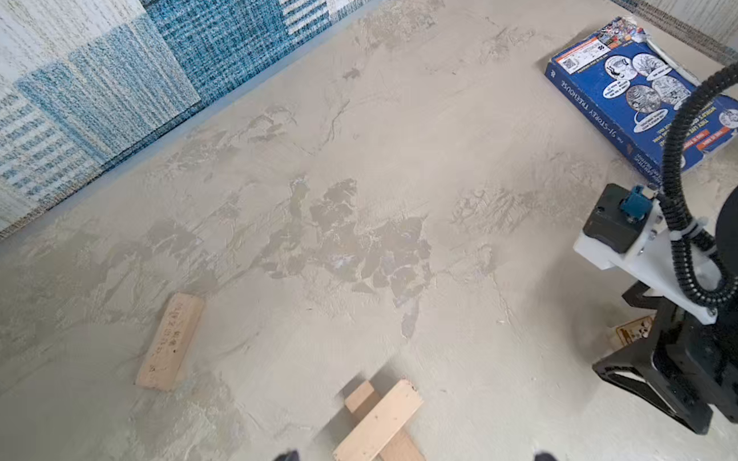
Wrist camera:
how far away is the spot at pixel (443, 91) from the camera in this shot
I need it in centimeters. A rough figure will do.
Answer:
~47 cm
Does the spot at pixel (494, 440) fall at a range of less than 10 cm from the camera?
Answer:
no
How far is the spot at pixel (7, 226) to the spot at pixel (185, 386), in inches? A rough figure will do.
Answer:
~11 in
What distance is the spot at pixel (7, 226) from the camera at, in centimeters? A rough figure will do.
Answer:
~45 cm
